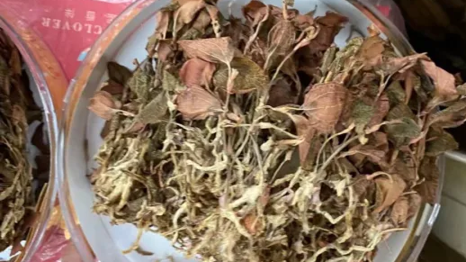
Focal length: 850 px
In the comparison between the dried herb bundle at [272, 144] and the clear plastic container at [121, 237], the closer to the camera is the dried herb bundle.
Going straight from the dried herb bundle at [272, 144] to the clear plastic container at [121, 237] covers 14 centimetres.
